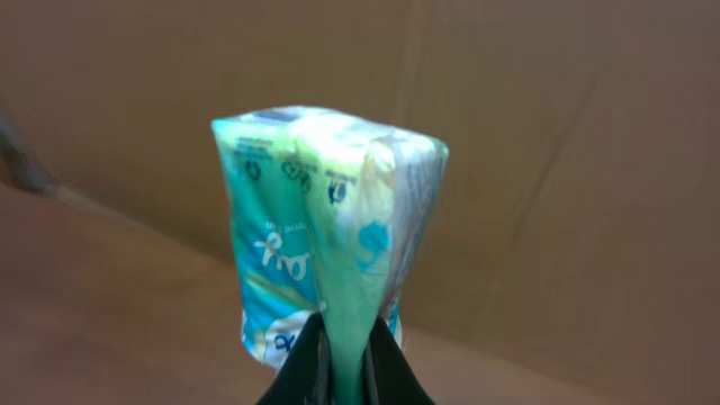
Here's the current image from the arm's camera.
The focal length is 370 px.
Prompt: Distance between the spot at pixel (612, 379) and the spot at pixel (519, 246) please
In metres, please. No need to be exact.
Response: 0.20 m

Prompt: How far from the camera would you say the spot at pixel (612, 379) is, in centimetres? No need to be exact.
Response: 43 cm

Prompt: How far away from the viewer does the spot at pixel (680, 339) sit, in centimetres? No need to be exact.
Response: 41 cm

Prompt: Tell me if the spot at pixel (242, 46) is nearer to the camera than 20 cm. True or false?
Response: false

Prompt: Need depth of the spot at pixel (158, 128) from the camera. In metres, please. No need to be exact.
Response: 0.49 m

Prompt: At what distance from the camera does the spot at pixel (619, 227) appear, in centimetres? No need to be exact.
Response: 35 cm

